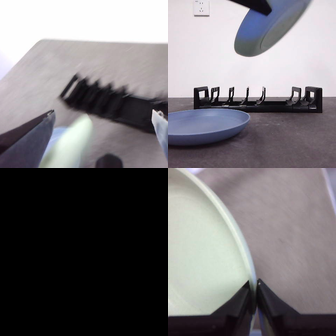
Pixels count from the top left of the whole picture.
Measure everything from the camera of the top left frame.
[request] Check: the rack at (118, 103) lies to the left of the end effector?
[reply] No
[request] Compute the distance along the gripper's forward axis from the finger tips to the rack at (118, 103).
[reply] 14.2 in
